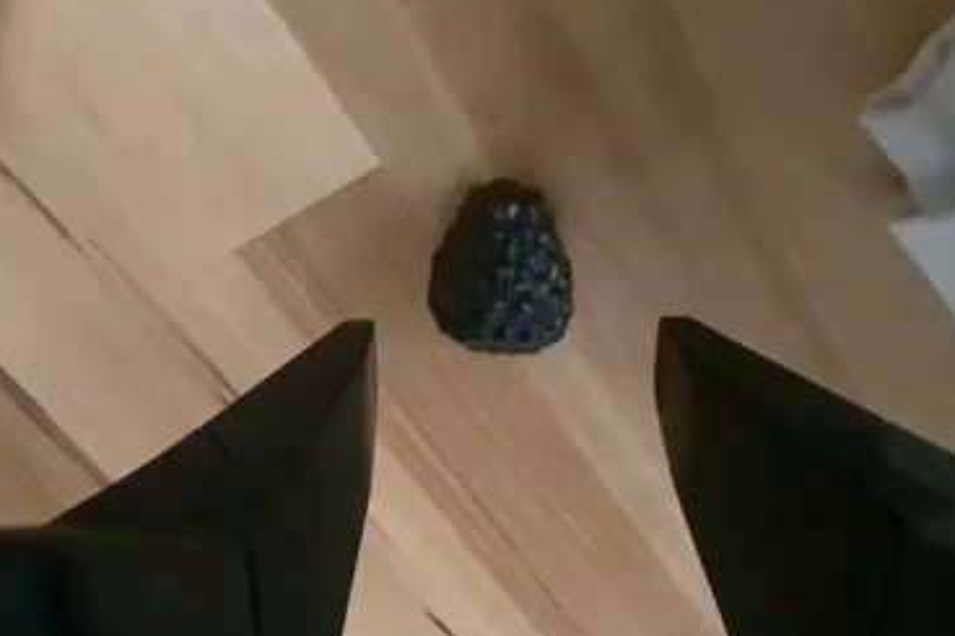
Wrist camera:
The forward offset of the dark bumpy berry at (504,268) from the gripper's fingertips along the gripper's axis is 2.3 cm.
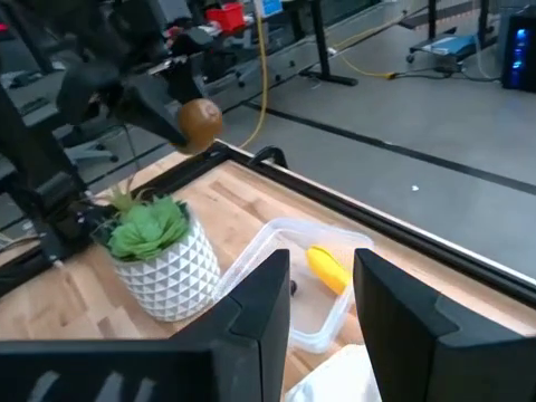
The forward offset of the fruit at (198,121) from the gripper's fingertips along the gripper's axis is 30.9 cm.
